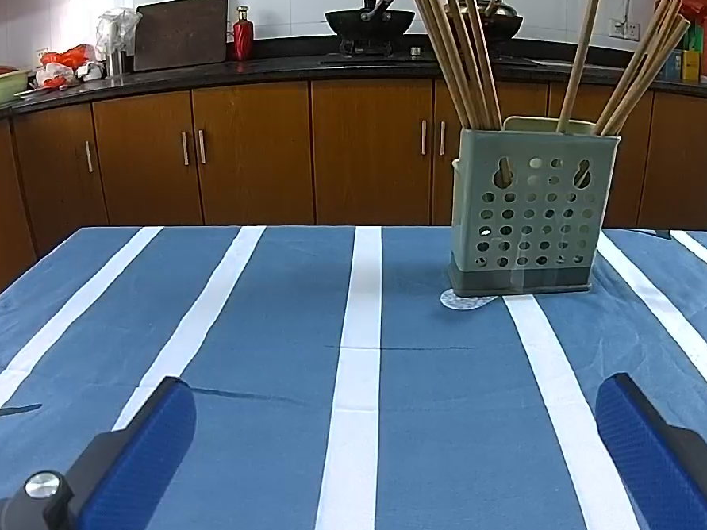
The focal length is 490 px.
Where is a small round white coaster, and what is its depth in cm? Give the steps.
Pixel: (467, 302)
Edges: (439, 297), (486, 304)
Size in the image = sqrt((486 - 439)**2 + (304 - 297)**2) = 48 px
Physical size ~ 3.9 cm
Depth = focal length * physical size / size in the image = 490 * 3.9 / 48 = 39.8 cm
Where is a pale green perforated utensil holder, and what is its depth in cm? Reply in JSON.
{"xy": [531, 214], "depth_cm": 37.9}
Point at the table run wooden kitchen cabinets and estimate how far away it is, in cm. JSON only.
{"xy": [257, 159], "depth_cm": 144.1}
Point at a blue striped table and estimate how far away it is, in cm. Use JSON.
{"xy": [257, 444], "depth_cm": 24.4}
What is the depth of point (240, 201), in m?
1.492
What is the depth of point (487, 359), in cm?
32.1
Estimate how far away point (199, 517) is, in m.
0.194
